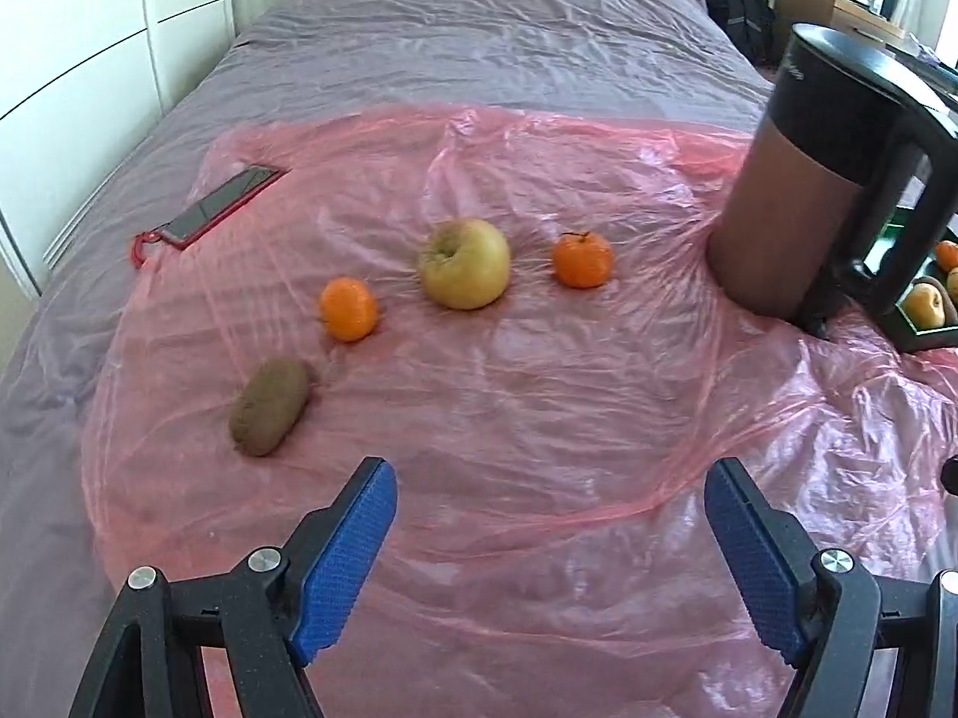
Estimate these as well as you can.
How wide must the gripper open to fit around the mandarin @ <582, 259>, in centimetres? approx. 4.9 centimetres
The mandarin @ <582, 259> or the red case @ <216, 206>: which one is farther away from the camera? the red case
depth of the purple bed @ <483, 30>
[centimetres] approx. 93.3 centimetres
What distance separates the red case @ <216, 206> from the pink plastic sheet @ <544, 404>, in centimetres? approx. 44.2 centimetres
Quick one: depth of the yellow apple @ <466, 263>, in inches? approx. 12.5 inches
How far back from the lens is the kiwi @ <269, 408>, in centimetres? approx. 25.3 centimetres
